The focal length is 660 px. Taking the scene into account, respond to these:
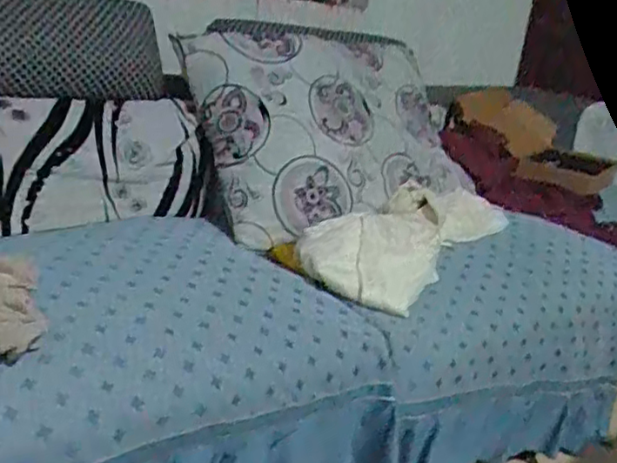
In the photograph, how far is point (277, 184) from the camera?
1.445m

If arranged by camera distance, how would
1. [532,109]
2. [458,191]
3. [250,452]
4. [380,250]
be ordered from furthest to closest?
[532,109], [458,191], [380,250], [250,452]

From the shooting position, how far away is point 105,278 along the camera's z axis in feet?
3.529

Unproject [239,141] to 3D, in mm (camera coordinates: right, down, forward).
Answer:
(-154, -202, 1471)

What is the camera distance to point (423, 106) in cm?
182.5

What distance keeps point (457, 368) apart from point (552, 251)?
19.62 inches

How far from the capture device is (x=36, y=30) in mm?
1175

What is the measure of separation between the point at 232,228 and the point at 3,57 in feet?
1.798

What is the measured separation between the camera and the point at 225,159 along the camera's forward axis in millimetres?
1458

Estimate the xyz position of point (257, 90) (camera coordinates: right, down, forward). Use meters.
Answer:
(-0.118, -0.323, 1.505)

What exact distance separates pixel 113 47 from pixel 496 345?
958mm

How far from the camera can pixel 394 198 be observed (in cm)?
154.7

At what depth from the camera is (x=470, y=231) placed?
1517 millimetres

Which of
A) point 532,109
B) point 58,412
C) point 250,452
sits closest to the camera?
point 58,412

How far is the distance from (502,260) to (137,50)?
2.971 ft

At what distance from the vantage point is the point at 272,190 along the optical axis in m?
1.443

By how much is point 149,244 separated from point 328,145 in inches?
20.28

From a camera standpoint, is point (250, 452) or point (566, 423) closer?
point (250, 452)

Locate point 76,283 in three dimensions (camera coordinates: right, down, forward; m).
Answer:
(-0.373, 0.083, 1.051)

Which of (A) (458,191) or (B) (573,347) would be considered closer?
(B) (573,347)

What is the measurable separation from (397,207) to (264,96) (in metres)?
0.398

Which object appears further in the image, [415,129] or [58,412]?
[415,129]

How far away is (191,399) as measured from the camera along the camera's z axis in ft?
3.074
